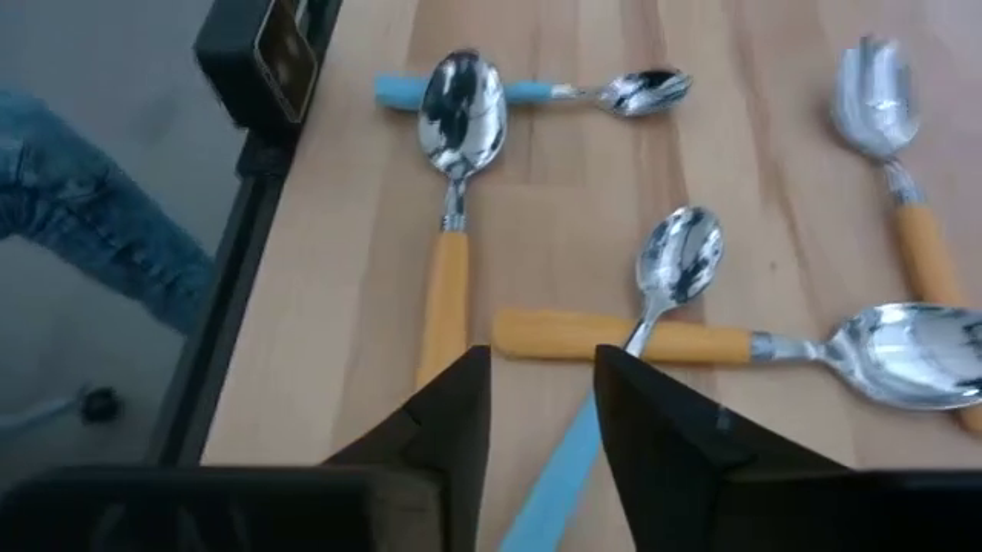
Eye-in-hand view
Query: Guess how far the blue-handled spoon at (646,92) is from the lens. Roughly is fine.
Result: The depth is 24 cm.
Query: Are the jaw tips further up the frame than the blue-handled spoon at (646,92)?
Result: No.
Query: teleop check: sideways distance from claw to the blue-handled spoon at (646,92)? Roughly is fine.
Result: That's 6 cm right.
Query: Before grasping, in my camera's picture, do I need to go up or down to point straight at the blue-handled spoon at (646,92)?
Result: Move up in the image.
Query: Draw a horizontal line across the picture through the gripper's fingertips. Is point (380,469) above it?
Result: No.
